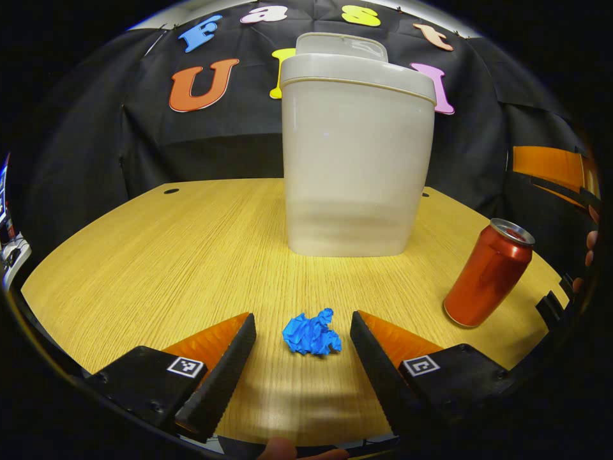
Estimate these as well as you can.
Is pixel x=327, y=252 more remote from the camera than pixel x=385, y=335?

yep

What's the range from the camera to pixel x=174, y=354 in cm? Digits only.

6.7

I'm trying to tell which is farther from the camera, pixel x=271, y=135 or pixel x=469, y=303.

pixel x=271, y=135

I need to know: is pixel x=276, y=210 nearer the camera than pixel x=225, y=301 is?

nope

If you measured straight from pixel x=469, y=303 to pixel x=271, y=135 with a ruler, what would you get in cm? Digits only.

67.1

